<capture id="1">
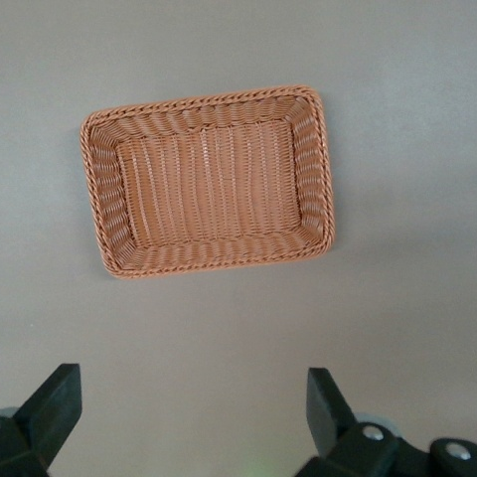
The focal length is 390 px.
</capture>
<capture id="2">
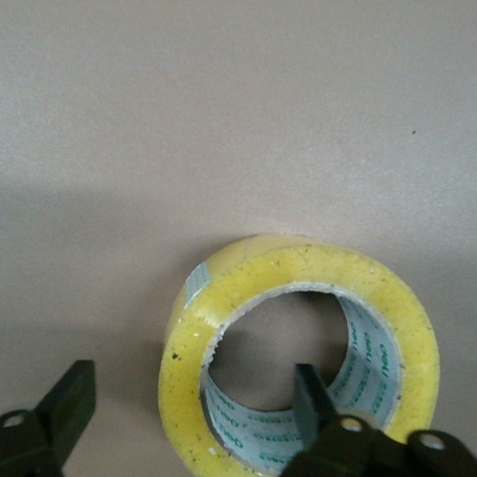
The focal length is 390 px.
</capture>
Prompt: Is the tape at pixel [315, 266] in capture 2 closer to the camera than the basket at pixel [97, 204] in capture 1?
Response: yes

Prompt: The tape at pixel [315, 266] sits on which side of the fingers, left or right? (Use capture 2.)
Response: right

